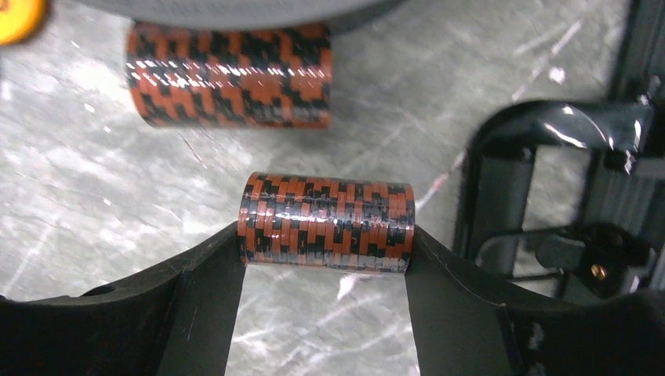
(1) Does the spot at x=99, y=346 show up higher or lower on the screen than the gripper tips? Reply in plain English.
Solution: In the shot, the spot at x=99, y=346 appears lower than the gripper tips.
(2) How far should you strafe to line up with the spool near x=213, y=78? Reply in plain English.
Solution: Estimate: 3.5 centimetres to the left.
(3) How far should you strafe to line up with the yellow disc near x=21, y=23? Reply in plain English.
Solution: Estimate: 11.8 centimetres to the left.
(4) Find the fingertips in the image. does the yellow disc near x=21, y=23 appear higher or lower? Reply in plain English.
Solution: The yellow disc near x=21, y=23 is higher in the image.
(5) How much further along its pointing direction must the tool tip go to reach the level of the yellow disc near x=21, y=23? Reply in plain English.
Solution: 5.2 centimetres along the approach axis.
